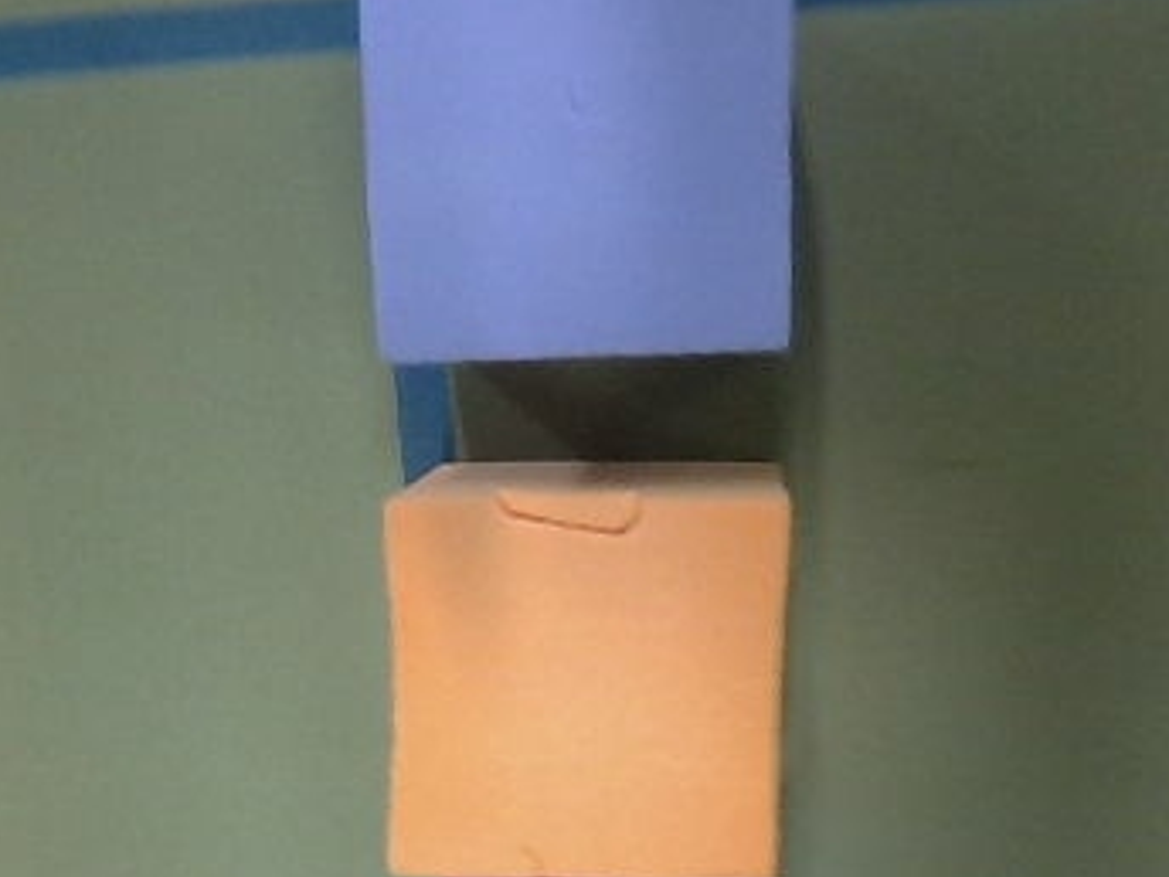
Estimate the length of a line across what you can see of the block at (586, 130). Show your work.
Actual size ~ 5.9 cm
Edge pixels: (367, 139), (791, 123)
Size in pixels = sqrt((791 - 367)**2 + (139 - 123)**2) = 424 px
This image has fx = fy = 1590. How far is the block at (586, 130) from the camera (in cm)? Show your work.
Distance = focal length * actual size / size in pixels = 1590 * 5.9 / 424 = 22.1 cm
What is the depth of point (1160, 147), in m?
0.274
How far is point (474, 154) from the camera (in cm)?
22.1
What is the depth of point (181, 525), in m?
0.297
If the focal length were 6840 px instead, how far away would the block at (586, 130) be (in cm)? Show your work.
Distance = focal length * actual size / size in pixels = 6840 * 5.9 / 424 = 95.2 cm
